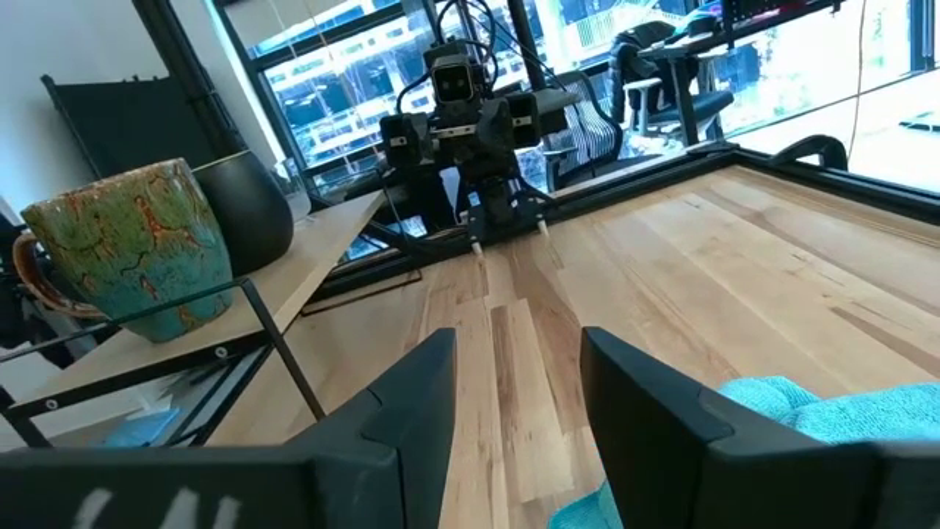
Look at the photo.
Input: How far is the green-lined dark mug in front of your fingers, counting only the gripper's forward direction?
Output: approx. 7.7 inches
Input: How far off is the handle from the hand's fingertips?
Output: approx. 15.6 inches
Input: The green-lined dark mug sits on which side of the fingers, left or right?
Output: left
